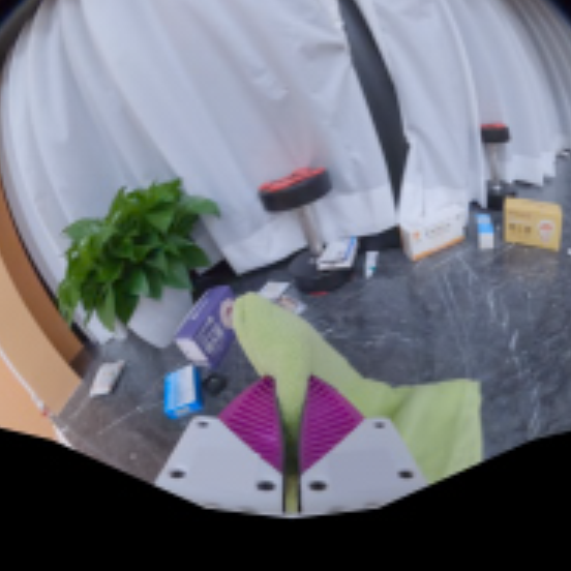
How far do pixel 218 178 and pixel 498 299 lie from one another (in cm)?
65.4

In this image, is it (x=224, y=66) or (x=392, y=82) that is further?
(x=392, y=82)

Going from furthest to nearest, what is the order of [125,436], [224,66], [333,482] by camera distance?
[125,436]
[224,66]
[333,482]

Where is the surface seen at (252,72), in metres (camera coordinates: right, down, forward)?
(-0.068, -0.420, 0.414)

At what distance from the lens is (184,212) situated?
0.58 m

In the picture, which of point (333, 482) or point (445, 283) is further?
point (445, 283)

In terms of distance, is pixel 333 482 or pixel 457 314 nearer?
pixel 333 482

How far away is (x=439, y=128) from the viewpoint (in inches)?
18.94

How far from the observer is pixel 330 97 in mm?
453

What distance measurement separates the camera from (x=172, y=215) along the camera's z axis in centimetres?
52.1

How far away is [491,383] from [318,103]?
581 mm

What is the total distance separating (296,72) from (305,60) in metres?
0.04

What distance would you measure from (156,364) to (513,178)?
1295 millimetres

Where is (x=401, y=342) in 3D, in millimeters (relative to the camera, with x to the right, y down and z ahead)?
(196, 99, 425)

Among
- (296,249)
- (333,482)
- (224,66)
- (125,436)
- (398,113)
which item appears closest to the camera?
(333,482)

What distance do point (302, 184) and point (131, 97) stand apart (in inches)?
16.89

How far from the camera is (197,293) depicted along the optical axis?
84.6 cm

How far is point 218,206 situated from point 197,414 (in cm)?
46.7

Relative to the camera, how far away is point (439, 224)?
1.848 ft

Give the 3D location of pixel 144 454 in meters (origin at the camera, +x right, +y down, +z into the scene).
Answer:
(-0.270, 0.326, 0.385)

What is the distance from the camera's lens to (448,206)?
0.58 m

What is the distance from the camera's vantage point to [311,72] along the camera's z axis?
1.340 feet

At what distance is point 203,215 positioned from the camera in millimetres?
636
